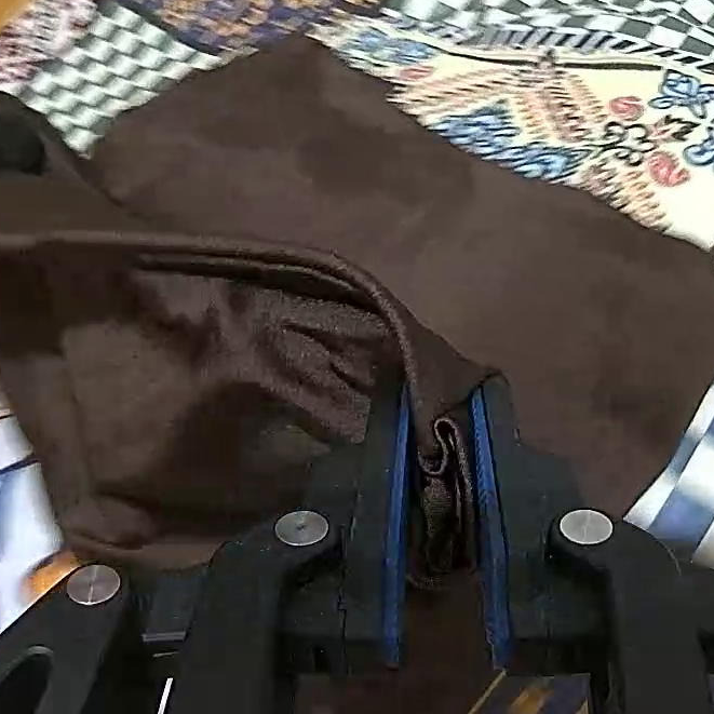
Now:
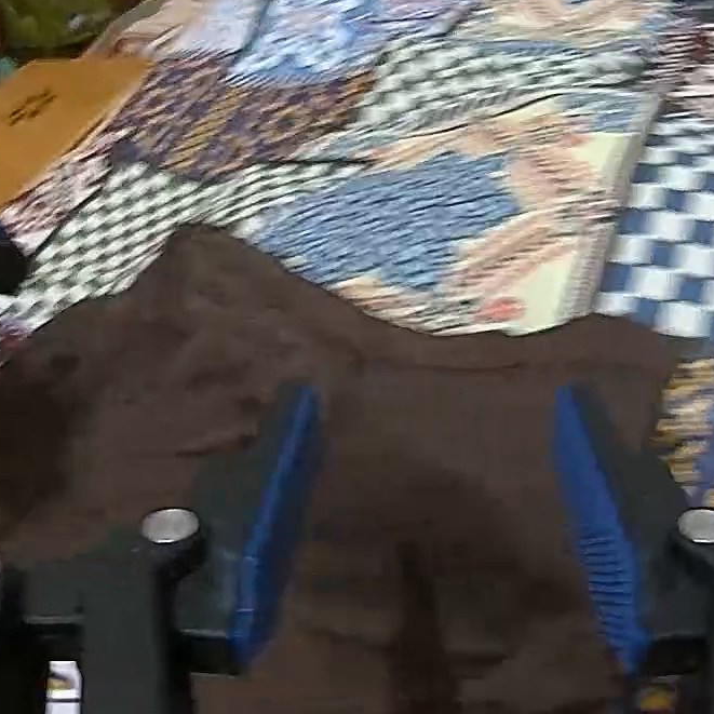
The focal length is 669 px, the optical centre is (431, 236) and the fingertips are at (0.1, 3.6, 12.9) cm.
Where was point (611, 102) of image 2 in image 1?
out of view
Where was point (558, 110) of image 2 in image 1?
[658, 99]
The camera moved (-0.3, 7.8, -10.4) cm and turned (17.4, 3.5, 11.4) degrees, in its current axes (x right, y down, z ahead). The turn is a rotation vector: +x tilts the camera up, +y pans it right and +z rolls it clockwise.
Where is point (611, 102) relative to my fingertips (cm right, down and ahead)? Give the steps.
Same point in image 1: out of view, so can't triangulate
Depth by eye ~ 35.5 cm
Right of the camera ~ 9.9 cm
Down from the camera ~ -7.4 cm
Offset = (right, down, depth) - fingertips = (9.9, -7.4, 35.5) - (0.1, 3.6, 12.9) = (9.8, -11.0, 22.6) cm
Would the fingertips close on that exact spot? no
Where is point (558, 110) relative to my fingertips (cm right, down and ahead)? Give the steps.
Same point in image 1: (658, 99)
Lens distortion: significant, but it mostly cancels in the depth
Without the rotation = (658, 99) rotated by (-17.4, -3.5, -11.4) degrees = (598, 267)
Shift in y = 267 - 110 = 157 px
Pixels from centre = 267 - 236 = 31 px
Depth = (focal length * move down - pixels from centre * move ahead) / shift = (669 * 7.8 - 31 * (-10.4)) / 157 = (5218.2 - (-322.4)) / 157 = 5540.6 / 157 = 35.3 cm
Right of the camera ~ 6.9 cm
Down from the camera ~ -6.8 cm
Offset = (right, down, depth) - fingertips = (6.9, -6.8, 35.3) - (0.1, 3.6, 12.9) = (6.8, -10.4, 22.4) cm
Would the fingertips close on that exact spot? no
